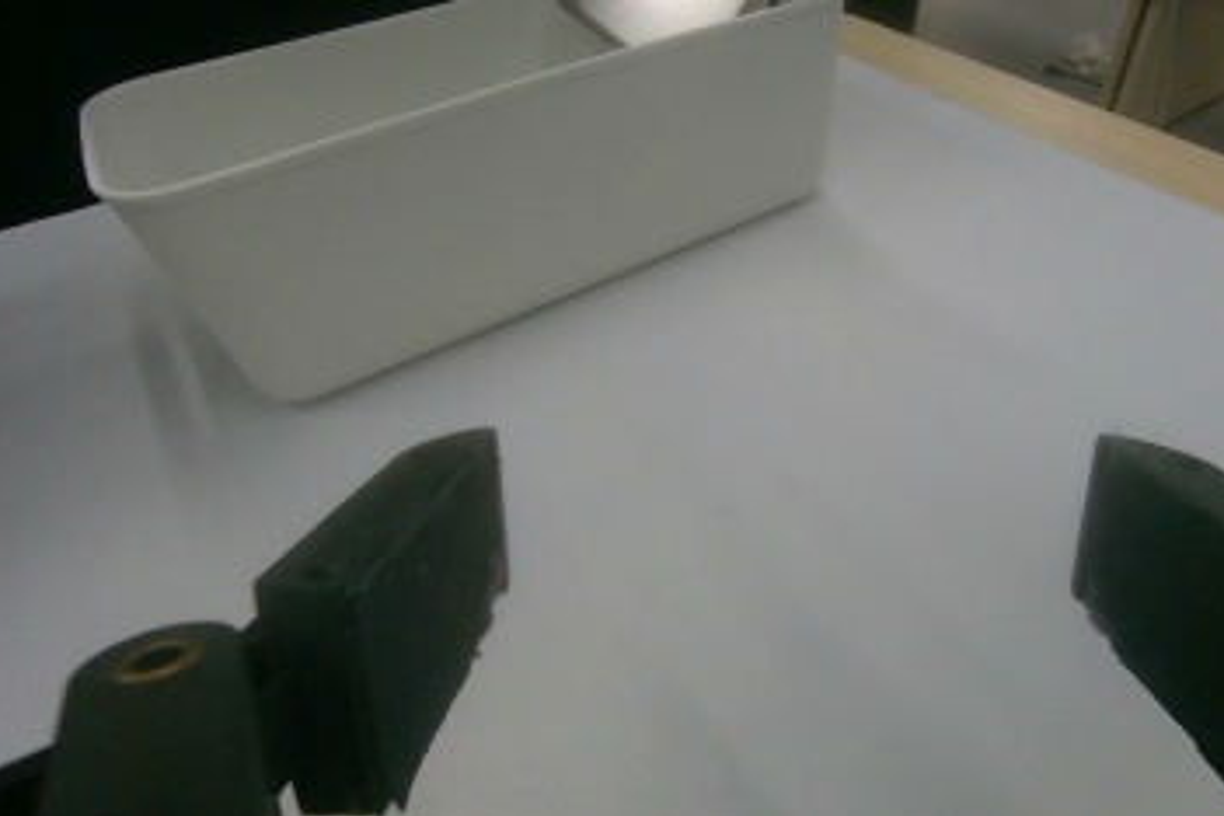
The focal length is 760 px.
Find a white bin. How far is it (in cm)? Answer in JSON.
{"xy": [395, 176], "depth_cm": 24.7}
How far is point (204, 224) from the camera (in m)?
0.23
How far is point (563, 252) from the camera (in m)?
0.30
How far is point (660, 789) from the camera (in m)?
0.18
